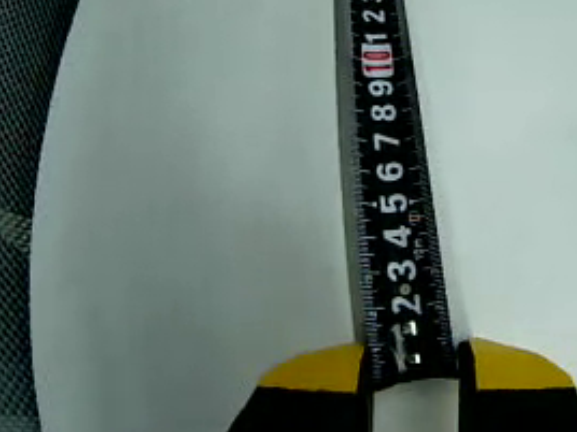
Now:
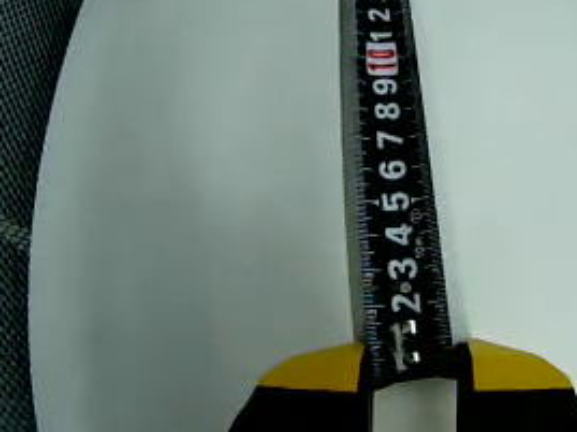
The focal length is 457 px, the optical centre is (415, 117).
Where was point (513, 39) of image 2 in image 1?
[501, 16]
